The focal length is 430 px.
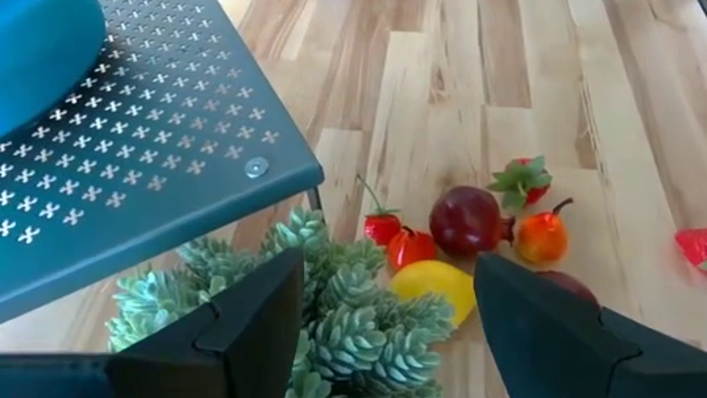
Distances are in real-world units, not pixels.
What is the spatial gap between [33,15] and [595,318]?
0.200 m

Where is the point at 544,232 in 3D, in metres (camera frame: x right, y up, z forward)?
(0.125, -0.022, 0.279)

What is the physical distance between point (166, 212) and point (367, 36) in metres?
0.367

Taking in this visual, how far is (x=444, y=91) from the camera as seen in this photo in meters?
0.411

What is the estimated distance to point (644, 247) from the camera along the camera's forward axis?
12.05 inches

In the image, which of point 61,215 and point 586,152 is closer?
point 61,215

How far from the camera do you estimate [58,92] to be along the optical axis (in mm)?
187

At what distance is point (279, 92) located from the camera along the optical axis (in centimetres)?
42.0

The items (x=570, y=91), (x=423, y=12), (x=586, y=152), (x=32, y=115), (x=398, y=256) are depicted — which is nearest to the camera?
(x=32, y=115)

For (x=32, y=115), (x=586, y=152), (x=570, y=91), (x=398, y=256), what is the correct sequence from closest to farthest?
(x=32, y=115)
(x=398, y=256)
(x=586, y=152)
(x=570, y=91)

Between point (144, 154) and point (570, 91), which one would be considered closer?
point (144, 154)

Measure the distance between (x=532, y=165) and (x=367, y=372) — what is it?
22.0 cm

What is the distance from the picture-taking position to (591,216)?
0.323 metres

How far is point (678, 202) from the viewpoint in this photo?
327mm

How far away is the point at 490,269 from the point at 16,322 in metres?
0.337

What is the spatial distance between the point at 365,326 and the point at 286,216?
20.8 cm

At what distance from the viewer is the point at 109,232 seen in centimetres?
16.1

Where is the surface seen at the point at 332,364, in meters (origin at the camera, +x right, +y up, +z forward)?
(-0.007, -0.053, 0.137)

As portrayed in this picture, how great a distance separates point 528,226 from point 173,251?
222mm

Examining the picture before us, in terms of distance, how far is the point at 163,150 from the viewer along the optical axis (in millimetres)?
184

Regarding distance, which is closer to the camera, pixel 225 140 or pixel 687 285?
pixel 225 140

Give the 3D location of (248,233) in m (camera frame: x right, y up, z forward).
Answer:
(-0.081, -0.027, 0.329)

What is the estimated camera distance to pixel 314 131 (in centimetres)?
38.7
